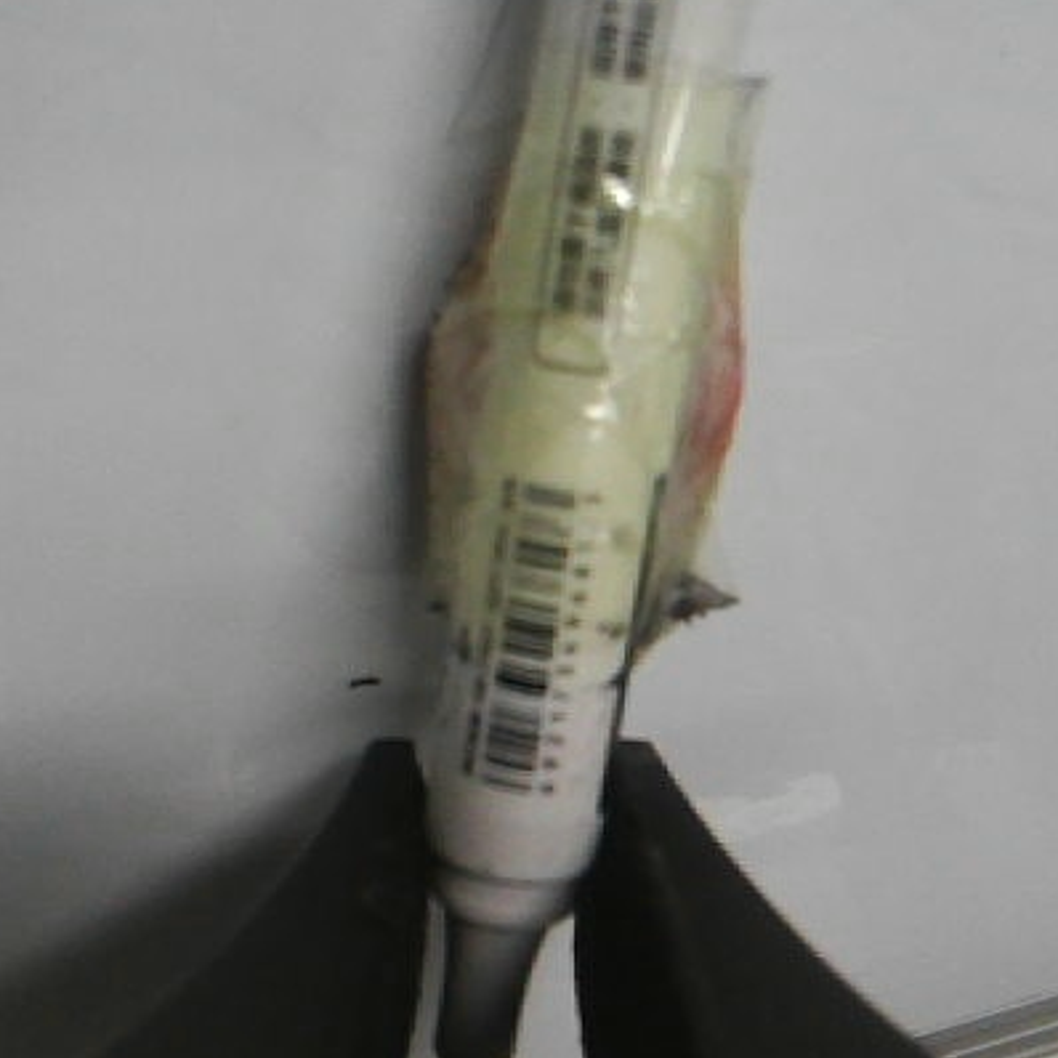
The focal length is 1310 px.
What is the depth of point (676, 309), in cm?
9.7
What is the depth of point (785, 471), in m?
0.135
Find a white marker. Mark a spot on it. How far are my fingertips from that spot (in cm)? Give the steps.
Where the fingertips would meet: pixel (507, 835), depth ≈ 11.6 cm
White marker: pixel (578, 368), depth ≈ 9.5 cm
Ahead = object depth − fingertip depth = 9.5 − 11.6 = -2.1 cm
Right of the fingertips ≈ 0.5 cm
Down from the fingertips ≈ -4.0 cm
Distance = √(ahead² + right² + down²) = √((-2.1)² + 0.5² + (-4.0)²) = 4.5 cm
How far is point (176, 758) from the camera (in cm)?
12.4
